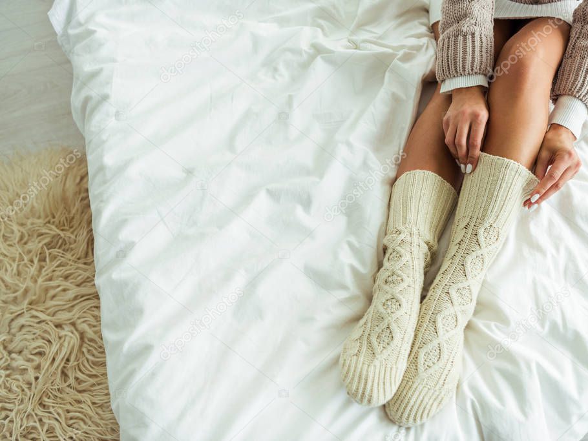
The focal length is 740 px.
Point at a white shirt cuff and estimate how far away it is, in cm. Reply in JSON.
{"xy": [463, 82], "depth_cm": 133.2}
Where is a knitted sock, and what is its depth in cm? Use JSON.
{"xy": [459, 286], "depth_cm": 120.3}
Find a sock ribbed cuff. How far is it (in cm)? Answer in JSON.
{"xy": [495, 187], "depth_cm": 123.6}
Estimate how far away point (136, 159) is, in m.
1.326
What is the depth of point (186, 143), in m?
1.361
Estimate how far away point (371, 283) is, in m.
1.243
